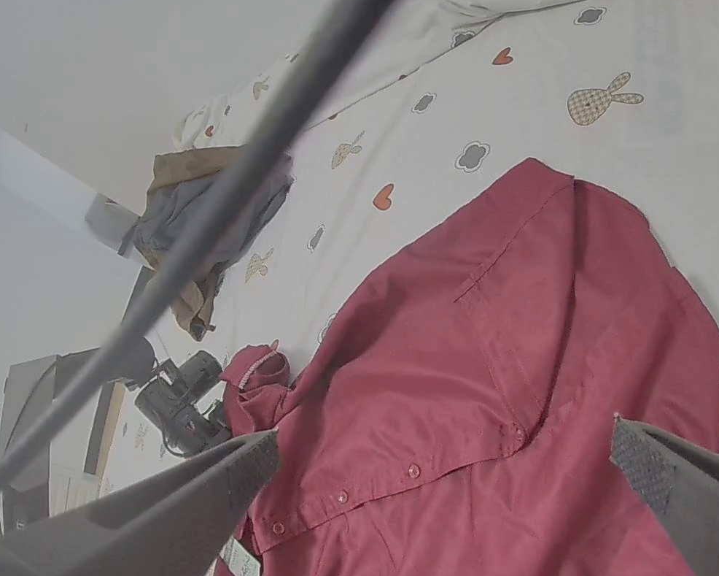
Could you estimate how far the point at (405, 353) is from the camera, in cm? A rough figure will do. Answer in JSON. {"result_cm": 36}
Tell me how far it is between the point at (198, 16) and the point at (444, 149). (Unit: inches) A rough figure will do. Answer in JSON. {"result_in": 45}
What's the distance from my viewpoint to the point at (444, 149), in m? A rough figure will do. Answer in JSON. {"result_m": 0.47}
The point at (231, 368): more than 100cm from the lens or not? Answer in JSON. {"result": false}
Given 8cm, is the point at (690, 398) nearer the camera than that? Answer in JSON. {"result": false}
